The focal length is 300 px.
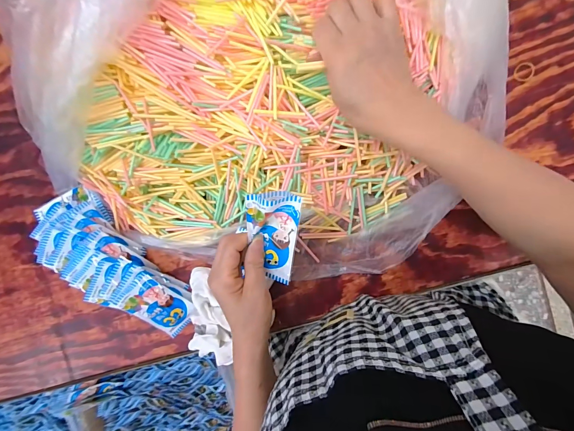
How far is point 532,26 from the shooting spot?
374 mm

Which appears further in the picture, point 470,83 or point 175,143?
point 175,143

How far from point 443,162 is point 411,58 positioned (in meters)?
0.144

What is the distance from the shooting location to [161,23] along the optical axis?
340 mm

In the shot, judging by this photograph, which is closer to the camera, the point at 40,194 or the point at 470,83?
the point at 470,83

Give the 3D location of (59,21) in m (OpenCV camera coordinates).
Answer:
(-0.224, -0.191, 0.298)

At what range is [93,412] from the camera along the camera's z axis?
1.939ft

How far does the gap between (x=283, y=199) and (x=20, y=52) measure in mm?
317

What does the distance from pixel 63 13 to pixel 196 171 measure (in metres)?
0.198

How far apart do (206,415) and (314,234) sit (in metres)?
0.469

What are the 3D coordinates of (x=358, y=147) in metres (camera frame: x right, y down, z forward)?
(0.088, -0.083, 0.371)

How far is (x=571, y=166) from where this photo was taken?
0.381m

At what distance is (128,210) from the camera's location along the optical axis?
1.350ft

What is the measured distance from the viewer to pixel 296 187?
40.1cm

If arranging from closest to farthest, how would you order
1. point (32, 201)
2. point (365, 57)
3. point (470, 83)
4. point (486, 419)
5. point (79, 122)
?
point (486, 419) → point (365, 57) → point (470, 83) → point (79, 122) → point (32, 201)

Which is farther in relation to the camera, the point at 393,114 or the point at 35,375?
the point at 35,375

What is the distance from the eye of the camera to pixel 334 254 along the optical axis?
15.89 inches

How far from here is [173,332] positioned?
442 mm

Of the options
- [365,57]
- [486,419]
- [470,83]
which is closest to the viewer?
[486,419]

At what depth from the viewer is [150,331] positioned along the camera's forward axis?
44.3 centimetres

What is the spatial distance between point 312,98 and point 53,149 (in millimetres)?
326

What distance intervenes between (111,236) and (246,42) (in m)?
0.309

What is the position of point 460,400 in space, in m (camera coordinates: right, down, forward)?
(0.110, 0.117, 0.187)
